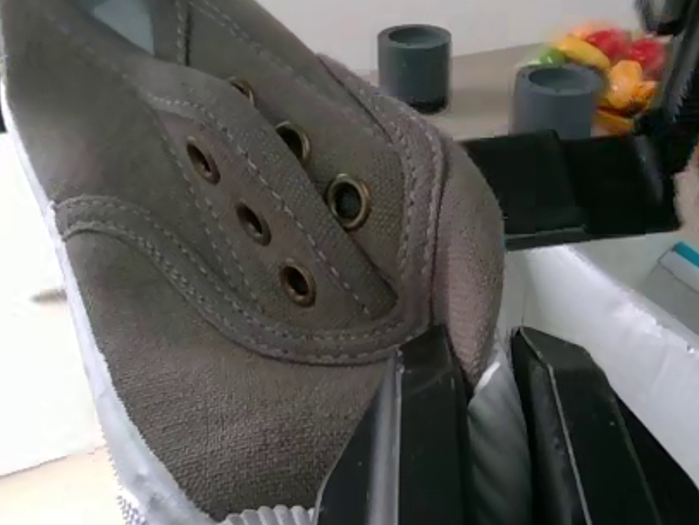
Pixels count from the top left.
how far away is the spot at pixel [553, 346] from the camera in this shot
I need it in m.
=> 0.088 m.
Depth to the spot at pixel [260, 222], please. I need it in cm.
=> 11.6 cm.
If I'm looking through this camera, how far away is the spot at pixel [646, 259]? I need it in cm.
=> 33.9 cm.
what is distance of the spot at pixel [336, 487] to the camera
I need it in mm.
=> 66 mm.
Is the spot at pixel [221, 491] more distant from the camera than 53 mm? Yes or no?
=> Yes.
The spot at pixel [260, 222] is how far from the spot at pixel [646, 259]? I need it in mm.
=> 281 mm.
